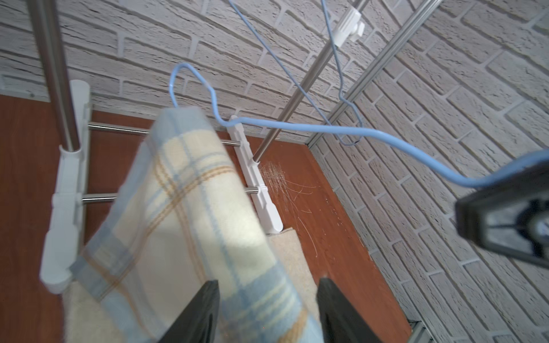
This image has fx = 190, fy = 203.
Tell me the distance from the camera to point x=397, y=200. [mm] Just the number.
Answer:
655
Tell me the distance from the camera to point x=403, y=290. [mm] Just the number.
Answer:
638
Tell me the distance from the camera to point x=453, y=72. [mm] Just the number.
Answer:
546
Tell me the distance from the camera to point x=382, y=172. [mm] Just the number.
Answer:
690
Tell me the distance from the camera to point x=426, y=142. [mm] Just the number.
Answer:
592
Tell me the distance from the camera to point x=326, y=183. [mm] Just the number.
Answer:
769
